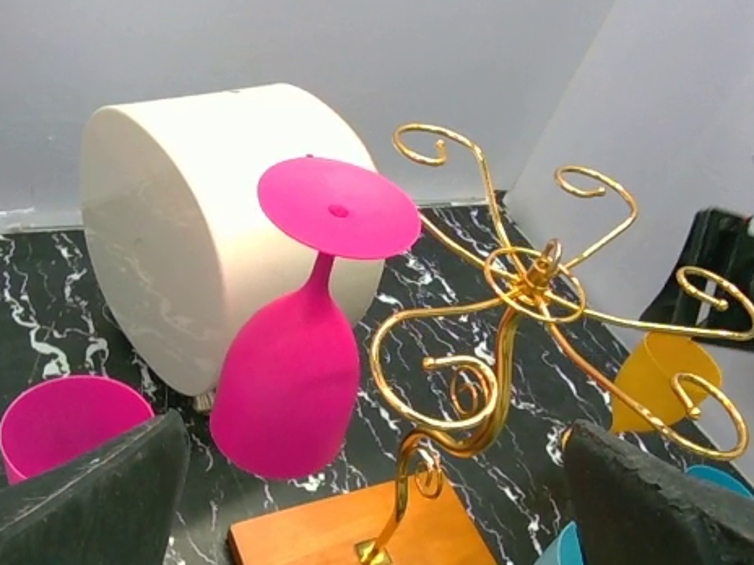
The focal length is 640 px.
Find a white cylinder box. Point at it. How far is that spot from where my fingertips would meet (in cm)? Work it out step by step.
Where the fingertips would meet: pixel (372, 432), depth: about 14.9 cm
White cylinder box: pixel (187, 254), depth: about 46.2 cm
Forward = object depth - fingertip depth = 46.2 - 14.9 = 31.3 cm
Right of the fingertips: about -13.8 cm
Down from the fingertips: about -9.0 cm
Total distance = sqrt(forward^2 + right^2 + down^2) = sqrt(31.3^2 + (-13.8)^2 + (-9.0)^2) = 35.4 cm
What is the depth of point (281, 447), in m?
0.361
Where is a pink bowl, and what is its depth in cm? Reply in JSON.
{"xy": [60, 419], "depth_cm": 39.8}
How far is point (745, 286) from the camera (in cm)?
46.7
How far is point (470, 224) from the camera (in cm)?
99.1
